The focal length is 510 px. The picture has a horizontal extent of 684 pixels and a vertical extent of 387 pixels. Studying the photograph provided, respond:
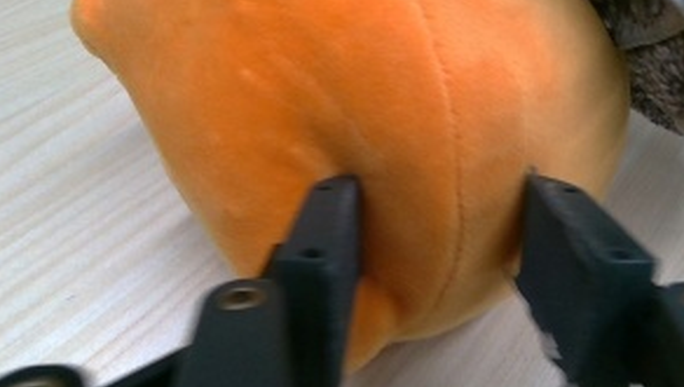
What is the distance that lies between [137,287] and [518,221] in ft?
0.385

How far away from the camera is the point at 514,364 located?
143mm

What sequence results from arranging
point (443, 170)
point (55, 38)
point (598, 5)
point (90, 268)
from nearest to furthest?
point (443, 170), point (598, 5), point (90, 268), point (55, 38)

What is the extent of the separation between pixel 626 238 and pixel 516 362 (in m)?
0.083

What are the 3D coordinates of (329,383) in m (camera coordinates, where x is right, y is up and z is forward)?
(-0.002, -0.028, 0.076)

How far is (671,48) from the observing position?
12.2 cm

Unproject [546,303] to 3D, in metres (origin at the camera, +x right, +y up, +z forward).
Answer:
(0.034, -0.018, 0.082)

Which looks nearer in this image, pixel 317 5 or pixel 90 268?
pixel 317 5

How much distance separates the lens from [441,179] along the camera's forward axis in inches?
3.45

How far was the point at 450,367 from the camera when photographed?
0.143m

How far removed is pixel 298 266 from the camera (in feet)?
0.237

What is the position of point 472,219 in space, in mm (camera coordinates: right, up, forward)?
(24, -5, 91)

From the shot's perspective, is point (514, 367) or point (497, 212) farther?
point (514, 367)

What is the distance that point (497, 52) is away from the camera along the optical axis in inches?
3.44

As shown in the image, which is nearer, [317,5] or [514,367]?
[317,5]

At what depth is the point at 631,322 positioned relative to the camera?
69mm

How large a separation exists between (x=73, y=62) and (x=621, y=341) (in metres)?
0.230

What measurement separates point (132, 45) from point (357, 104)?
0.185 feet

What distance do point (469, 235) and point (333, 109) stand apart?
3.4 centimetres

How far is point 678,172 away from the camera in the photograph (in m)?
0.186

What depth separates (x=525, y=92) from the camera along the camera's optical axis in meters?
0.090

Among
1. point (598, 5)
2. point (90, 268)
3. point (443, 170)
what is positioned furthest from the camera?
point (90, 268)

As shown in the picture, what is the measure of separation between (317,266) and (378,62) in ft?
0.119
